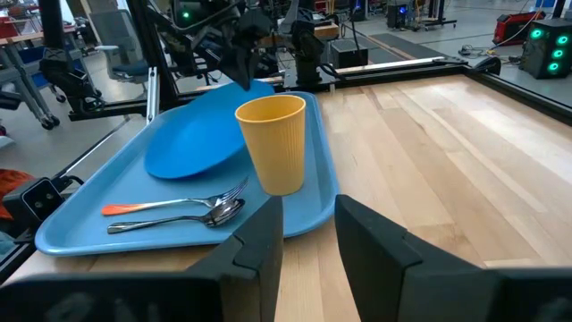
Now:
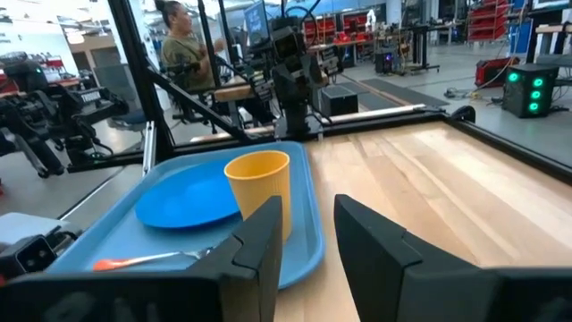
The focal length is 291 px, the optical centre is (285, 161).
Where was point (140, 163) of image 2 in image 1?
[144, 112]
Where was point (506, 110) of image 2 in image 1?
[523, 70]
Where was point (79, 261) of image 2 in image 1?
[87, 206]
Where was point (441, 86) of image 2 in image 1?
[455, 43]
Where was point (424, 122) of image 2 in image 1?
[443, 75]
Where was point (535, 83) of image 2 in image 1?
[560, 41]
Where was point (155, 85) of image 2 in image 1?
[156, 26]
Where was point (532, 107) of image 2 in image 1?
[551, 67]
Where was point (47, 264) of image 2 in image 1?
[55, 207]
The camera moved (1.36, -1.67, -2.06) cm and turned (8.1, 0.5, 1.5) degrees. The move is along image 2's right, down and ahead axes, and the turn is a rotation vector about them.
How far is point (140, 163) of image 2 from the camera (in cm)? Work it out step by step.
In image 1: (144, 112)
Lens distortion: small
With the camera's turn undone = (144, 112) rotated by (-8.1, -0.5, -1.5) degrees = (142, 157)
Parallax in y = 157 - 163 = -6 px, too small to triangulate
Depth ≈ 80.4 cm
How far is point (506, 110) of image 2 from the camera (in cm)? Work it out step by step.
In image 1: (523, 70)
Lens distortion: small
With the camera's turn undone = (523, 70) rotated by (-8.1, -0.5, -1.5) degrees = (509, 108)
Parallax in x = 509 - 506 = 3 px, too small to triangulate
Depth ≈ 337.5 cm
